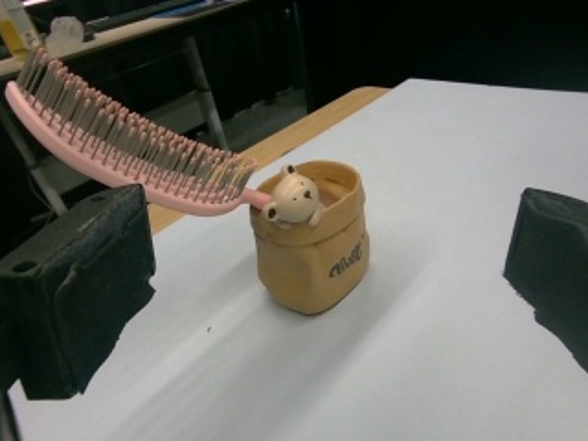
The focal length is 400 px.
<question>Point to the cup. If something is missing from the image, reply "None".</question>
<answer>(313, 241)</answer>
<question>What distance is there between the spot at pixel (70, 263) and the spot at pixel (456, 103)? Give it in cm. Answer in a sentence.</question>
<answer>The 3D distance between the spot at pixel (70, 263) and the spot at pixel (456, 103) comes to 54.5 centimetres.</answer>
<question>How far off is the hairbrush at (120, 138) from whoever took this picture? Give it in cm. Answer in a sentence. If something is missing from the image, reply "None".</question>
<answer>The image puts the hairbrush at (120, 138) at a depth of 17.6 centimetres.</answer>
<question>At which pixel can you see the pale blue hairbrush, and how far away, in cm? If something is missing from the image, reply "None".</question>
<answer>None</answer>
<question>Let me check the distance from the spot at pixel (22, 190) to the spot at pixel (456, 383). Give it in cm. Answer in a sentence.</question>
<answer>From the spot at pixel (22, 190) to the spot at pixel (456, 383) it is 160.5 centimetres.</answer>
